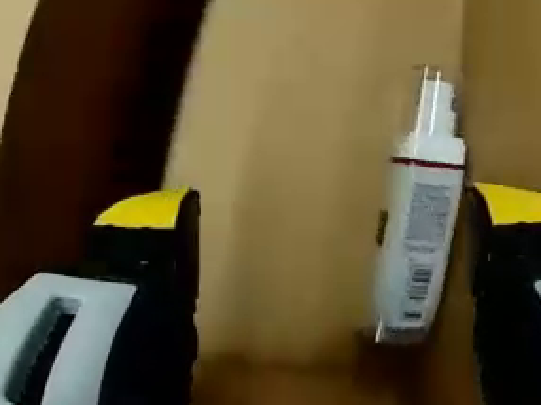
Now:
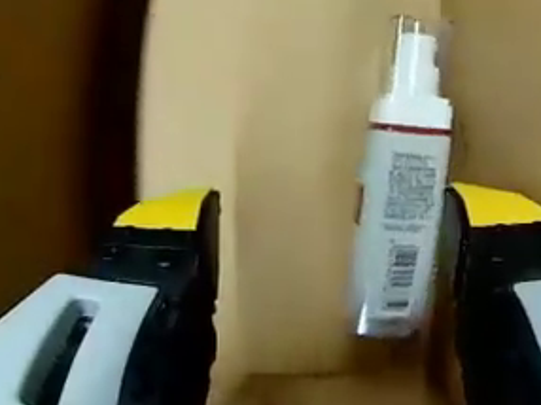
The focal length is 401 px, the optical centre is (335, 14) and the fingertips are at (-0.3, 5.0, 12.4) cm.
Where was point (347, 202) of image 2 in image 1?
[370, 223]
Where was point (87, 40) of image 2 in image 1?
[144, 38]
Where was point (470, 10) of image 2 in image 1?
[485, 66]
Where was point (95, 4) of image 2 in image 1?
[157, 6]
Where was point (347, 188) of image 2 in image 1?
[369, 210]
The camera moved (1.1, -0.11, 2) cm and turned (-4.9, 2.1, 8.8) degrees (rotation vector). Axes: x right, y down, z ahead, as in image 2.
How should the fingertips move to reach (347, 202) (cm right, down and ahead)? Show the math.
Match in image 1: (370, 223)
Lens distortion: too large to triangulate
Depth by eye ≈ 14.7 cm
Right of the camera ≈ 0.5 cm
Down from the camera ≈ 7.5 cm
Offset = (right, down, depth) − fingertips = (0.5, 7.5, 14.7) − (-0.3, 5.0, 12.4) = (0.8, 2.5, 2.3) cm
Between the fingers? no
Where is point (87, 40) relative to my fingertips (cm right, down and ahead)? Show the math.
Match in image 1: (144, 38)
Lens distortion: too large to triangulate
Depth by eye ≈ 13.3 cm
Right of the camera ≈ -9.6 cm
Down from the camera ≈ 1.0 cm
Offset = (right, down, depth) − fingertips = (-9.6, 1.0, 13.3) − (-0.3, 5.0, 12.4) = (-9.3, -4.0, 0.9) cm
Between the fingers? no
